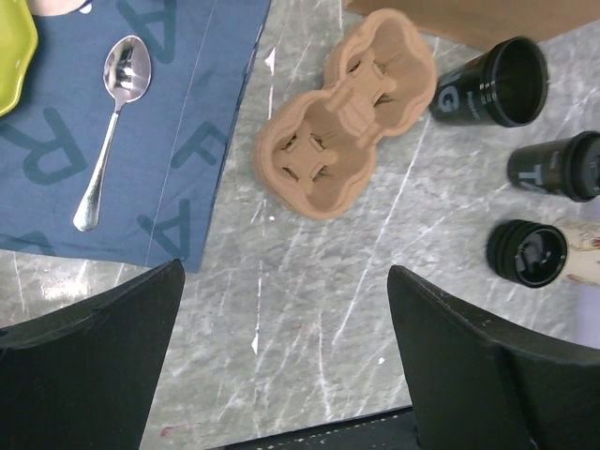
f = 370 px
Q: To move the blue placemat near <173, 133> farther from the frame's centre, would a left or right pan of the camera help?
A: Right.
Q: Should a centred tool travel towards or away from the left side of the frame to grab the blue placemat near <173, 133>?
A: Towards.
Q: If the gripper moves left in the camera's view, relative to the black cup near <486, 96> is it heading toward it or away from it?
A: Away from it.
